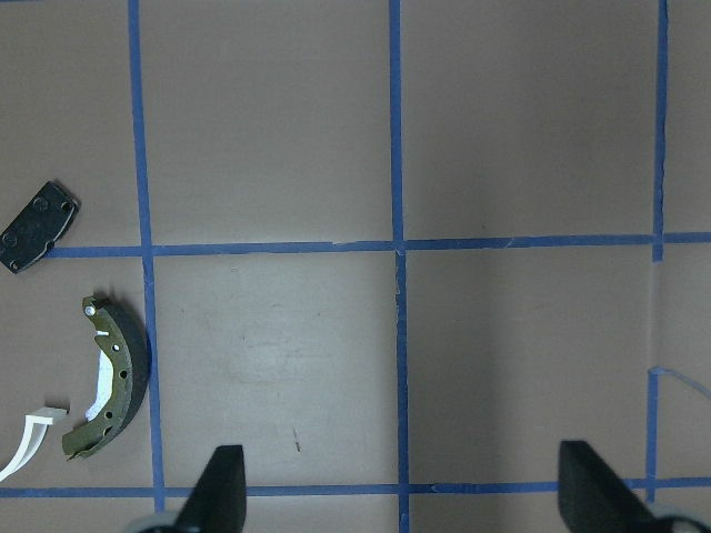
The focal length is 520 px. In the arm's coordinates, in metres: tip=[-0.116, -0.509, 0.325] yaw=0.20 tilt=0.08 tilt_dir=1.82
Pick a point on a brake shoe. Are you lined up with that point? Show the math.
Brake shoe: pixel (110, 376)
Spot straight below the gripper: (376, 317)
Offset right in the picture ≈ -0.251 m
Offset up in the picture ≈ -0.050 m
Picture right, in the arm's axes = (cos(yaw), sin(yaw)) = (cos(0.20), sin(0.20)) = (0.980, 0.199)
Picture up, in the arm's axes = (-sin(yaw), cos(yaw)) = (-0.199, 0.980)
Move = offset right · picture right + offset up · picture up = -0.251 · (0.980, 0.199) + (-0.050) · (-0.199, 0.980) = (-0.236, -0.099) m
New position = tip + move = (-0.116, -0.509) + (-0.236, -0.099) = (-0.352, -0.608) m
Length of the move = √((-0.236)² + (-0.099)²) = 0.256 m
Lined up (within 0.02 m)? 0.256 ≥ 0.02, so no
